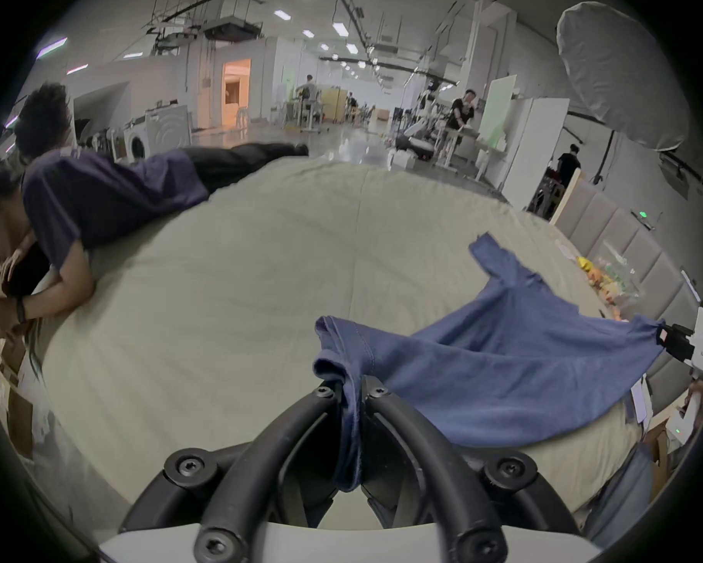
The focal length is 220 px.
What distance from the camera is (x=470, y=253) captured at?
1.521 ft

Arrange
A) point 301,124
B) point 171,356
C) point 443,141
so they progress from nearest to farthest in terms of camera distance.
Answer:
1. point 171,356
2. point 443,141
3. point 301,124

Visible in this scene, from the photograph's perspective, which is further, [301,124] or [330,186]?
[301,124]

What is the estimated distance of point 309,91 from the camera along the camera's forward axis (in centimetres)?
415.5

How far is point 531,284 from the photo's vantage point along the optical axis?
0.392m

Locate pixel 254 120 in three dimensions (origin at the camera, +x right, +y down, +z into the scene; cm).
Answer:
(-286.0, -473.9, 491.8)

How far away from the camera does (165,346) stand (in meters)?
0.208

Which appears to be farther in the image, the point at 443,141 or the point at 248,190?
the point at 443,141

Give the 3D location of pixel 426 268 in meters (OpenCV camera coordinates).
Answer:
(0.140, -0.025, 0.393)

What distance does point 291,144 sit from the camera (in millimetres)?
954

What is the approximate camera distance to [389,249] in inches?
16.40

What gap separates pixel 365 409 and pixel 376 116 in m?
7.165

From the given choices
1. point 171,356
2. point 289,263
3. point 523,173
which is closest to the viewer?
point 171,356

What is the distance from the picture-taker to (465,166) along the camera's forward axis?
3.837 m

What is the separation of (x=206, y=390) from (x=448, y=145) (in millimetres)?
4431

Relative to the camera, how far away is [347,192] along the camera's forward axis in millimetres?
597

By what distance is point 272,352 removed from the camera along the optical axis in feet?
0.778

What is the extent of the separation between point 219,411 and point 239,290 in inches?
6.73

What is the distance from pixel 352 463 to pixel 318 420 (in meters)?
0.042

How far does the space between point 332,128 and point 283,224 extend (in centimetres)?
599.7

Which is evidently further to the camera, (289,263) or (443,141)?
(443,141)

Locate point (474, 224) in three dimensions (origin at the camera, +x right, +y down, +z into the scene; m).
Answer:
(0.376, -0.176, 0.595)

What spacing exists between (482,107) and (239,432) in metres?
6.190
